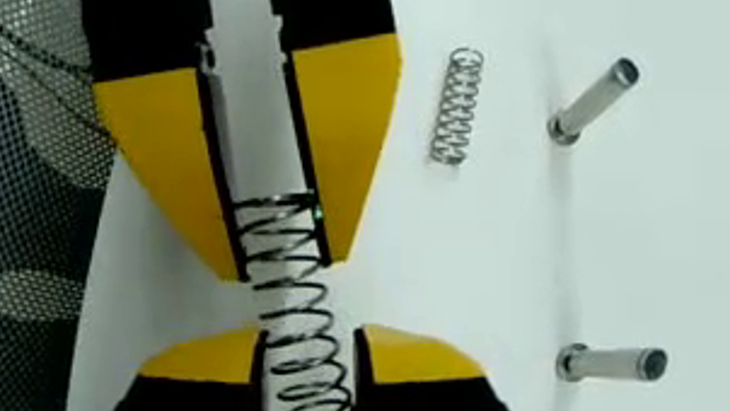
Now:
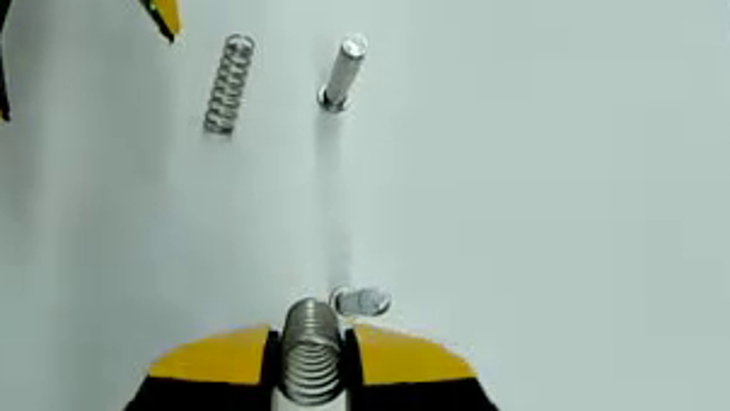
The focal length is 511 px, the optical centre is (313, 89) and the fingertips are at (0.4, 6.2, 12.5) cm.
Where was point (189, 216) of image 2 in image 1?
[412, 260]
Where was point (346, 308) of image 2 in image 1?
[611, 367]
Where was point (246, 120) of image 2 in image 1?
[475, 149]
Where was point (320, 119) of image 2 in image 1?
[551, 152]
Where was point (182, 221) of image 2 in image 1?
[403, 266]
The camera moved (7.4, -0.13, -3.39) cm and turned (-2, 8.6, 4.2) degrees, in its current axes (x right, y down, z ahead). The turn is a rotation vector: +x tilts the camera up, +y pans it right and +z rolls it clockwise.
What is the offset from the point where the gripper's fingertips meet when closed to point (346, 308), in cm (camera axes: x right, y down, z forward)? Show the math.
Match in image 1: (611, 367)
Lens distortion: too large to triangulate
Depth by eye ≈ 20.0 cm
Right of the camera ≈ 1.4 cm
Down from the camera ≈ 9.2 cm
Offset = (right, down, depth) − fingertips = (1.4, 9.2, 20.0) − (0.4, 6.2, 12.5) = (1.0, 3.0, 7.5) cm
Would closing now pinch that exact spot? no
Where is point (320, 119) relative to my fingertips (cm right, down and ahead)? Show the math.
Match in image 1: (551, 152)
Lens distortion: too large to triangulate
Depth by eye ≈ 26.3 cm
Right of the camera = (x − centre x) × depth ÷ focal length = (320 − 313) × 26.3 ÷ 511 = 0.4 cm
Down from the camera = (y − centre y) × depth ÷ focal length = (119 − 89) × 26.3 ÷ 511 = 1.5 cm
Offset = (right, down, depth) − fingertips = (0.4, 1.5, 26.3) − (0.4, 6.2, 12.5) = (0.0, -4.7, 13.8) cm
Would closing now pinch that exact spot? no
